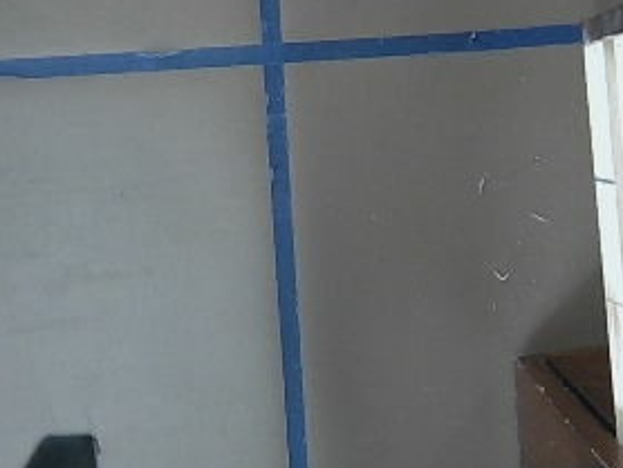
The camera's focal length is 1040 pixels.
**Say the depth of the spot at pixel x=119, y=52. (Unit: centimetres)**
That's 49.9 centimetres.

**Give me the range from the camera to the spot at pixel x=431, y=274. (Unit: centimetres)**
It's 52.5 centimetres away.

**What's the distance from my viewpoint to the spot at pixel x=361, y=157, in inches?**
Looks like 20.3 inches.

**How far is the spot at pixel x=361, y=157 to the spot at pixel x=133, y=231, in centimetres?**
Roughly 11.9 centimetres in a straight line.

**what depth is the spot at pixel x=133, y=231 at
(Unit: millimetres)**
It's roughly 512 millimetres from the lens.

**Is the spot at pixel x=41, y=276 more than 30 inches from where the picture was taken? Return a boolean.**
False

